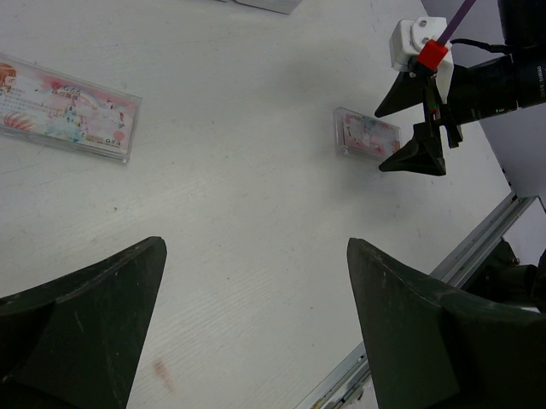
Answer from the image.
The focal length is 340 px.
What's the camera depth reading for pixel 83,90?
It's roughly 278 mm from the lens.
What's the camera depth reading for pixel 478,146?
It's roughly 620 mm from the lens.
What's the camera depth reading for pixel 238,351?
It's roughly 310 mm from the lens.
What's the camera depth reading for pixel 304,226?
It's roughly 379 mm from the lens.
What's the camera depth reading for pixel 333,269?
It's roughly 386 mm from the lens.
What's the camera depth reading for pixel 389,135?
It's roughly 471 mm from the lens.
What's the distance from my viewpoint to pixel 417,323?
Roughly 81 mm from the viewpoint.
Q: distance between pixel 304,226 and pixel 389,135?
Approximately 201 mm.
